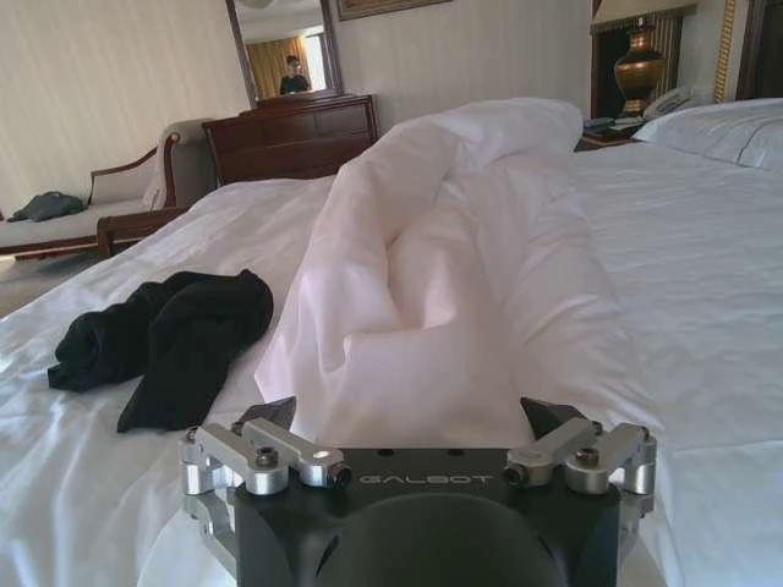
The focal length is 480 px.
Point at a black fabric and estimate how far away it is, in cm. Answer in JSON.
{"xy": [53, 204], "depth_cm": 350.8}
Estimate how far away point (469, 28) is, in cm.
332.5
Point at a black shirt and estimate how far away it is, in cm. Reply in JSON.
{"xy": [295, 84], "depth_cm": 349.1}
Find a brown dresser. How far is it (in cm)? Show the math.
Location: (300, 140)
Opposite edges: (210, 144), (376, 132)
Size in pixels = √((376 - 210)² + (144 - 132)²) = 166 px
True size ≈ 112.9 cm
Distance from the camera = focal length × true size / size in pixels = 480 × 112.9 / 166 = 326.5 cm
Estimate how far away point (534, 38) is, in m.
3.33
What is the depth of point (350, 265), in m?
0.24
